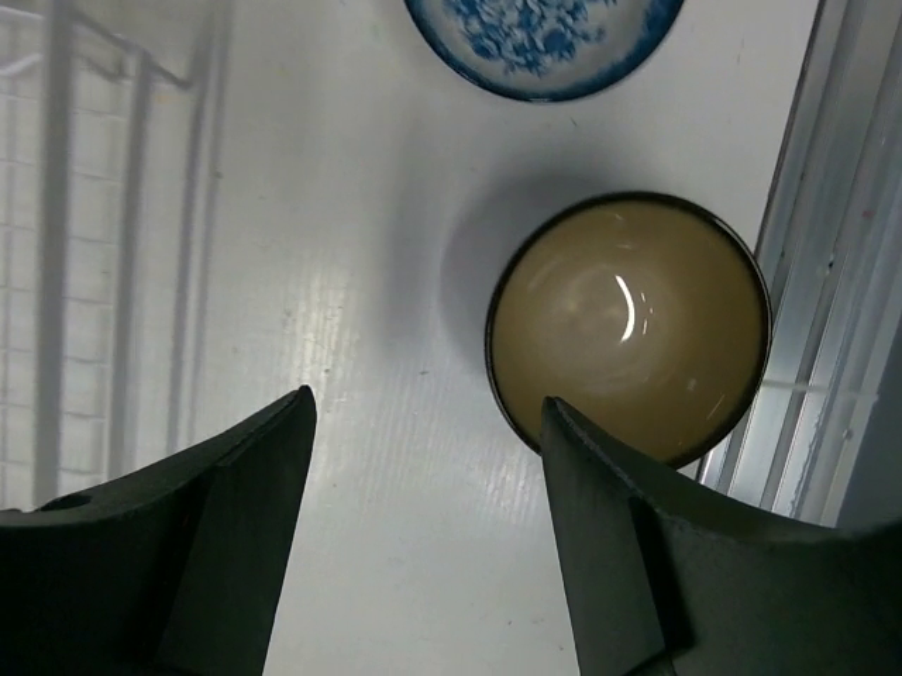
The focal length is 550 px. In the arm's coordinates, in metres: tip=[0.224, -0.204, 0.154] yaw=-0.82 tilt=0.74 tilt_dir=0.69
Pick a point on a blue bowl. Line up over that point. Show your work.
Blue bowl: at (524, 49)
Where the gripper would land: (427, 337)
Gap right in the image: about 0.046 m
Gap up in the image: about 0.139 m
Image right, in the arm's axes = (cos(yaw), sin(yaw)) = (cos(-0.82), sin(-0.82)) = (0.682, -0.731)
Image up, in the arm's axes = (-sin(yaw), cos(yaw)) = (0.731, 0.682)
Move = gap right * image right + gap up * image up = 0.046 * (0.682, -0.731) + 0.139 * (0.731, 0.682) = (0.133, 0.061) m
Target = tip + move = (0.224, -0.204) + (0.133, 0.061) = (0.357, -0.143) m
Distance to move = sqrt(0.133^2 + 0.061^2) = 0.146 m
Lined up before moving (within 0.02 m)? 0.146 >= 0.02, so no
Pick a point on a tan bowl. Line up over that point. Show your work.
Tan bowl: at (630, 309)
Where the gripper would land: (427, 337)
Gap right in the image: about 0.106 m
Gap up in the image: about 0.016 m
Image right, in the arm's axes = (cos(yaw), sin(yaw)) = (cos(-0.82), sin(-0.82)) = (0.682, -0.731)
Image up, in the arm's axes = (-sin(yaw), cos(yaw)) = (0.731, 0.682)
Move = gap right * image right + gap up * image up = 0.106 * (0.682, -0.731) + 0.016 * (0.731, 0.682) = (0.084, -0.067) m
Target = tip + move = (0.224, -0.204) + (0.084, -0.067) = (0.308, -0.271) m
Distance to move = sqrt(0.084^2 + (-0.067)^2) = 0.107 m
Lined up before moving (within 0.02 m)? 0.107 >= 0.02, so no
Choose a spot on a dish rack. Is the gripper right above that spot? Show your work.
Dish rack: at (110, 85)
Where the gripper would land: (427, 337)
Gap right in the image: about -0.153 m
Gap up in the image: about 0.123 m
Image right, in the arm's axes = (cos(yaw), sin(yaw)) = (cos(-0.82), sin(-0.82)) = (0.682, -0.731)
Image up, in the arm's axes = (-sin(yaw), cos(yaw)) = (0.731, 0.682)
Move = gap right * image right + gap up * image up = -0.153 * (0.682, -0.731) + 0.123 * (0.731, 0.682) = (-0.014, 0.196) m
Target = tip + move = (0.224, -0.204) + (-0.014, 0.196) = (0.210, -0.008) m
Distance to move = sqrt((-0.014)^2 + 0.196^2) = 0.196 m
Lined up (within 0.02 m)? 0.196 >= 0.02, so no
